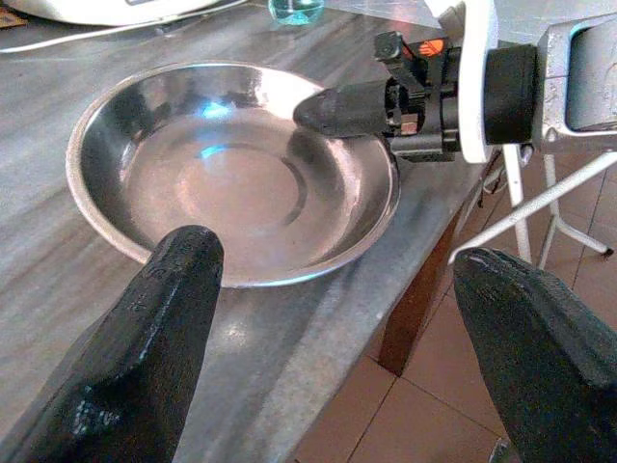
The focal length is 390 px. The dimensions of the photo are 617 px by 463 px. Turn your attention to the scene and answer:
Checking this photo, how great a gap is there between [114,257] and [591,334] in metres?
0.196

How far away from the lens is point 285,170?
24.8 cm

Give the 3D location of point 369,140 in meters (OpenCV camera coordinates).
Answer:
(0.035, -0.054, 0.235)

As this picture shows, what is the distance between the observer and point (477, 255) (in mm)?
94

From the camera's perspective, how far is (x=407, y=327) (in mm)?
732

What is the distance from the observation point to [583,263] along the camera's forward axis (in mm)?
1114

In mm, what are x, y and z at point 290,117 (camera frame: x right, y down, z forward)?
(-14, -77, 266)

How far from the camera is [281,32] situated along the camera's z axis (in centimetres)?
41.7

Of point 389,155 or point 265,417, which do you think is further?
point 389,155

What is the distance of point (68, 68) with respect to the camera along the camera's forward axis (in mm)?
350

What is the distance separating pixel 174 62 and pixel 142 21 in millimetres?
116

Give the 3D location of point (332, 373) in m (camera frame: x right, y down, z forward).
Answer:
(0.008, 0.058, 0.158)

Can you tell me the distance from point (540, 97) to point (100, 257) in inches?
8.63

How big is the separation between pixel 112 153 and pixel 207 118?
0.068 metres

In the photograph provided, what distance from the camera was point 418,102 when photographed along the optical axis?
200mm

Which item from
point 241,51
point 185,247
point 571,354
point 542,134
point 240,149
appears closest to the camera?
point 571,354

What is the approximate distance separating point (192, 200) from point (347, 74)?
199mm

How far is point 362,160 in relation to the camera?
23.8 cm

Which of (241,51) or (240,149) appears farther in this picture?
(241,51)

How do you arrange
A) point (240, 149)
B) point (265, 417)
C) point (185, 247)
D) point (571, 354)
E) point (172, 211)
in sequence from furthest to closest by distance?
point (240, 149) → point (172, 211) → point (265, 417) → point (185, 247) → point (571, 354)

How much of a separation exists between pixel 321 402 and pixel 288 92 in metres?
0.194

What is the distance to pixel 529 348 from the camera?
0.070 meters
